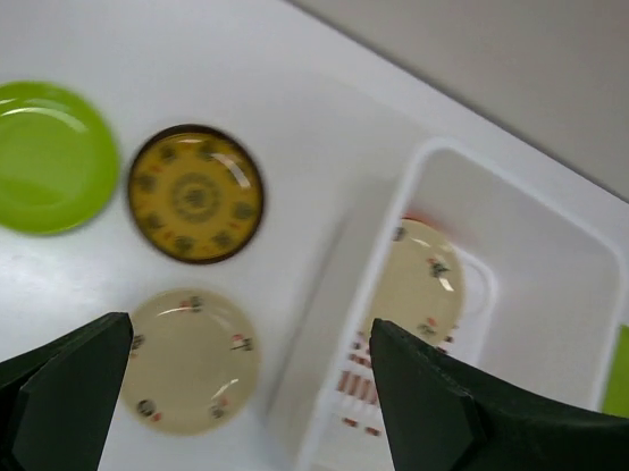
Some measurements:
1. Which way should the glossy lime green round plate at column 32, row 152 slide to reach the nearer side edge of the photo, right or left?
left
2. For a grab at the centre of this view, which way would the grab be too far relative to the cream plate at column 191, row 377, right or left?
right
